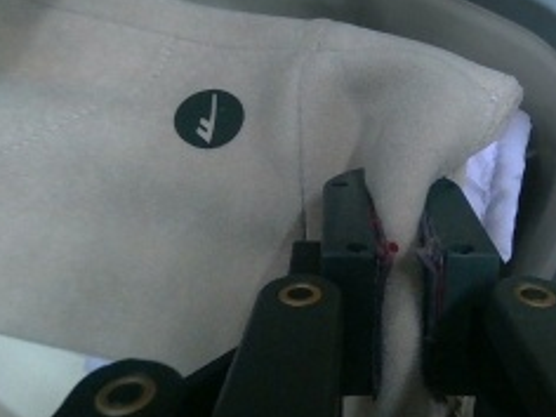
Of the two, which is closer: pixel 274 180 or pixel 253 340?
pixel 253 340

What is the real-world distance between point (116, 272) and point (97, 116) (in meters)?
0.038

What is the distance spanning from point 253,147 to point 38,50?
0.184 feet

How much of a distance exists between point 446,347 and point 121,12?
11.4 centimetres

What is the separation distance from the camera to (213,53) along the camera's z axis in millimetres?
135

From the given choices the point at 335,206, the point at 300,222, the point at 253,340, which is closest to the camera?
the point at 253,340

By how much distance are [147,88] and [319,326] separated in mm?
89

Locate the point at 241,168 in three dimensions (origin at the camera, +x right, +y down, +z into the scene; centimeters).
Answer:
(-0.8, -1.0, 12.6)

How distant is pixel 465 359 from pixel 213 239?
0.212 ft

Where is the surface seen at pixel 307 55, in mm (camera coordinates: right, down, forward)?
(8, -39, 128)

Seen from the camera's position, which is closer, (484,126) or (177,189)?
(484,126)

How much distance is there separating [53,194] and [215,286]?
4.4cm

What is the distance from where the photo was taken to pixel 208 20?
0.451 ft

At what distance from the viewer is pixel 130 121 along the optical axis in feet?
0.428

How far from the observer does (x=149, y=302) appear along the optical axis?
119 mm

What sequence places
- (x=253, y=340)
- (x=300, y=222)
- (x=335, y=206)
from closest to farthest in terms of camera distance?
1. (x=253, y=340)
2. (x=335, y=206)
3. (x=300, y=222)

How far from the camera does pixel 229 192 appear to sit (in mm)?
125

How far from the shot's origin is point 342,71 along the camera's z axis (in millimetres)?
123

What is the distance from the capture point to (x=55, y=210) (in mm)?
125

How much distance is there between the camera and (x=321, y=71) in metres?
0.125

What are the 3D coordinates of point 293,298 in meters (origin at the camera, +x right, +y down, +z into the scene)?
(0.002, 0.013, 0.074)

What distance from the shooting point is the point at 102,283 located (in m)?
0.123
